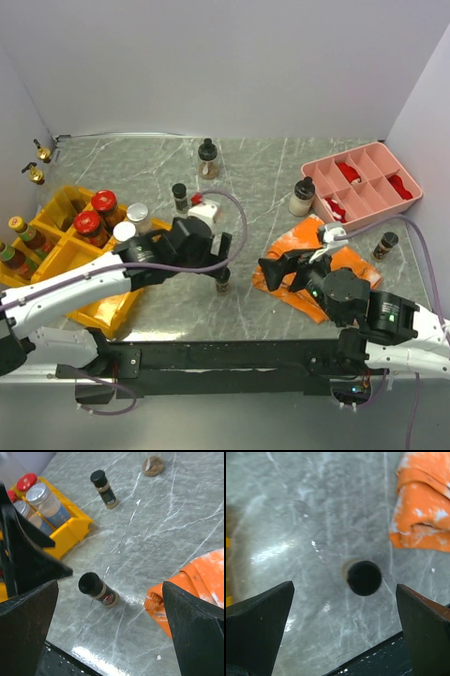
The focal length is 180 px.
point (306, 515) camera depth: 0.301 metres
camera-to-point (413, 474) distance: 0.267 metres
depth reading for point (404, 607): 0.121 metres
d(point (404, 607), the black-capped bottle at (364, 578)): 0.087 metres
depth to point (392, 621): 0.322 metres
